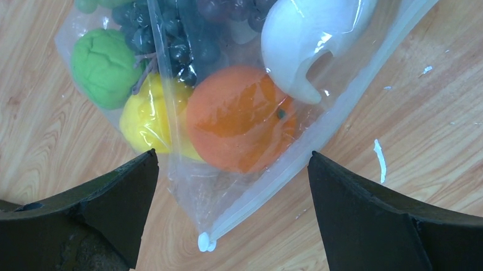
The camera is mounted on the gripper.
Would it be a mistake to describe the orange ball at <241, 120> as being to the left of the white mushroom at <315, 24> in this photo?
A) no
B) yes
A) no
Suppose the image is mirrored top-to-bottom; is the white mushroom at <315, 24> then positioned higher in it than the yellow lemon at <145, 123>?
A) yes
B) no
B) no
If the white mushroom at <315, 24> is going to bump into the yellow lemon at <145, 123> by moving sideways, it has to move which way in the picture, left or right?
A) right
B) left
B) left
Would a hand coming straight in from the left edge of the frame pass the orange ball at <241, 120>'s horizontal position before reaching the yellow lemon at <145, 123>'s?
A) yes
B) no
B) no
